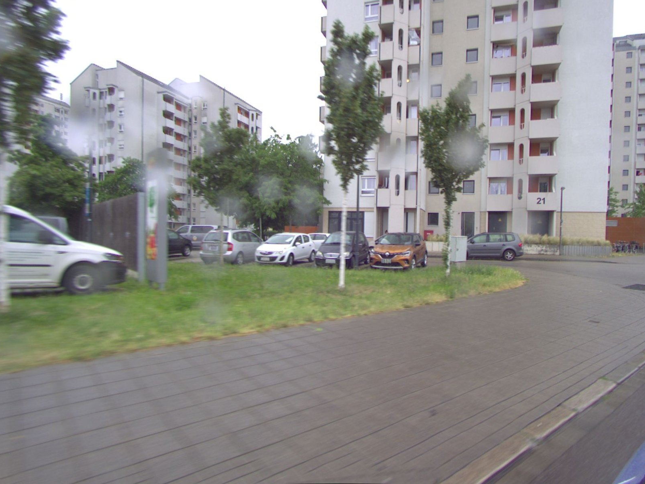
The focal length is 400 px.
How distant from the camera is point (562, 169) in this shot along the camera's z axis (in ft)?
99.2

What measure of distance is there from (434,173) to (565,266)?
11.1 metres

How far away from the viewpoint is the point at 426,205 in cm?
3365

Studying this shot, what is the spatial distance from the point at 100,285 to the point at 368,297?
5.38 metres

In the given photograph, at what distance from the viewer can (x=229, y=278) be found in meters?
12.1

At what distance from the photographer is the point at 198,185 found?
609 inches

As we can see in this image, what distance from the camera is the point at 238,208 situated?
118 feet

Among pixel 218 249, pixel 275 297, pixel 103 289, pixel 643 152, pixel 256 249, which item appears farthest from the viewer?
pixel 643 152

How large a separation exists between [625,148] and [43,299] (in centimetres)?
8994

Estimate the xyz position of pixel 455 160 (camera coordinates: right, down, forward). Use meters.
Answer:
(3.62, -2.14, 10.69)

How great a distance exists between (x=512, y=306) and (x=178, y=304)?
6.31 meters

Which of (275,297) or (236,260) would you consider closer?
(275,297)

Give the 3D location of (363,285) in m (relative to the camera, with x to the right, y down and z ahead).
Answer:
(1.07, 1.08, 10.25)

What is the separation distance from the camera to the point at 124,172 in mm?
61499

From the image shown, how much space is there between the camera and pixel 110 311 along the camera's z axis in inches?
250

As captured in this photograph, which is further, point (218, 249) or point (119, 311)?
point (218, 249)

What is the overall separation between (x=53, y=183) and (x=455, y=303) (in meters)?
19.2

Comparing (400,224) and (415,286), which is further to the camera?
(400,224)

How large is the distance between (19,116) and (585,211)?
3428 cm

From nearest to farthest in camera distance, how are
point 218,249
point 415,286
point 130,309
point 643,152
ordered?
point 130,309
point 415,286
point 218,249
point 643,152

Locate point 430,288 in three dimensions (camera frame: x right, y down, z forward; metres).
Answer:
(2.47, 1.01, 9.05)

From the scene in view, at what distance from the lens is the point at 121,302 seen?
715 cm

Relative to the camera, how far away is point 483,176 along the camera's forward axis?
106ft
